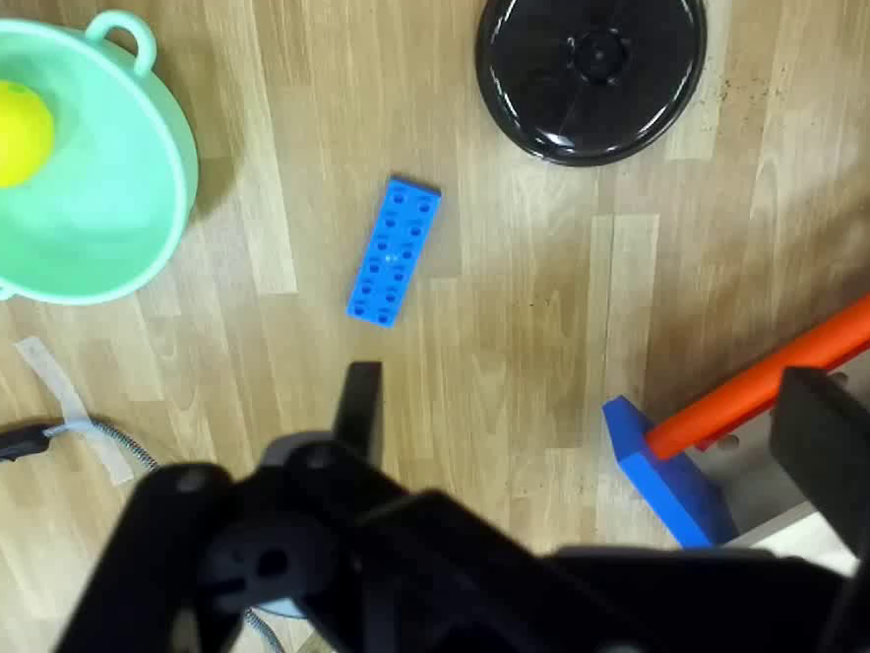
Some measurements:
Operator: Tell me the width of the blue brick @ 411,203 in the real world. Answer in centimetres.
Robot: It measures about 3.1cm.
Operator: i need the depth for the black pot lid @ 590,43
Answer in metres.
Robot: Depth: 0.379m.
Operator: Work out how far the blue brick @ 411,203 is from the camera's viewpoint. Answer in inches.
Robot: 17.0in.
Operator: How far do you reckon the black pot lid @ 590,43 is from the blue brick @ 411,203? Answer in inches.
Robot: Around 5.3in, point to point.
